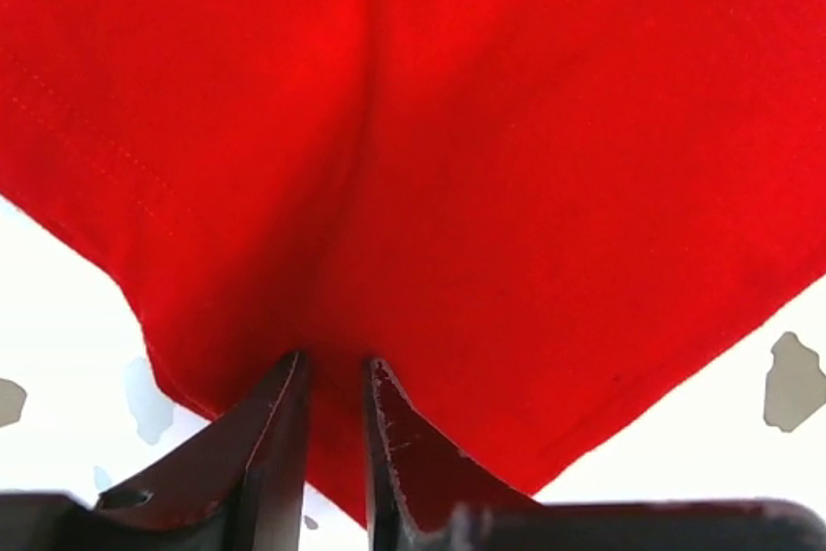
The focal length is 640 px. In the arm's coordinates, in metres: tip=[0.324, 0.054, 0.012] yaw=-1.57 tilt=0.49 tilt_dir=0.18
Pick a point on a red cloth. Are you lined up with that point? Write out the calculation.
Red cloth: pixel (510, 128)
Spot straight below the gripper: (334, 364)
Gap right in the picture ≈ 0.036 m
Gap up in the picture ≈ 0.055 m
Picture right, in the arm's axes = (cos(yaw), sin(yaw)) = (cos(-1.57), sin(-1.57)) = (0.001, -1.000)
Picture up, in the arm's axes = (-sin(yaw), cos(yaw)) = (1.000, 0.001)
Move = gap right · picture right + gap up · picture up = 0.036 · (0.001, -1.000) + 0.055 · (1.000, 0.001) = (0.055, -0.036) m
Target = tip + move = (0.324, 0.054) + (0.055, -0.036) = (0.379, 0.018) m
Distance to move = √(0.055² + (-0.036)²) = 0.066 m
Lined up (within 0.02 m)? 0.066 ≥ 0.02, so no
